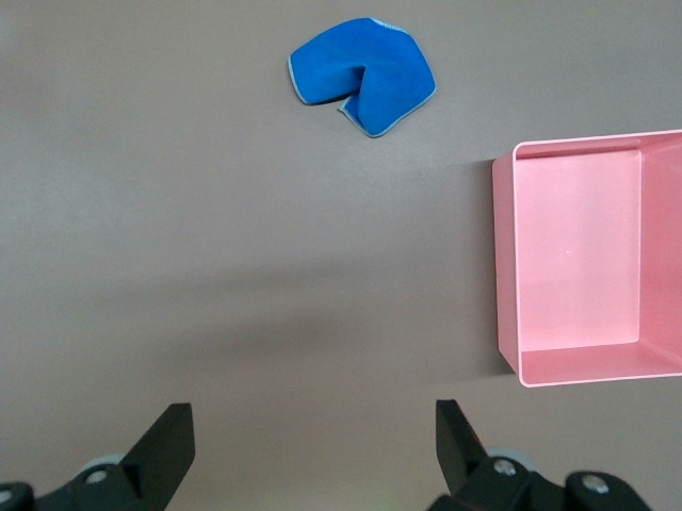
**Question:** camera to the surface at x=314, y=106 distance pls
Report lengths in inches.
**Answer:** 23.7 inches

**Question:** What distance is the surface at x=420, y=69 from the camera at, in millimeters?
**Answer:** 565 millimeters

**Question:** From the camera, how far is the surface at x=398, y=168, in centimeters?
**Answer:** 61.2 centimeters

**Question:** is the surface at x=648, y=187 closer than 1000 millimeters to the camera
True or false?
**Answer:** true

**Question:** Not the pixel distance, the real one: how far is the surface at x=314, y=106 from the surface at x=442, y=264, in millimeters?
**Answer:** 303 millimeters

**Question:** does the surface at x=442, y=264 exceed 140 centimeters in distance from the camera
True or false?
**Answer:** false

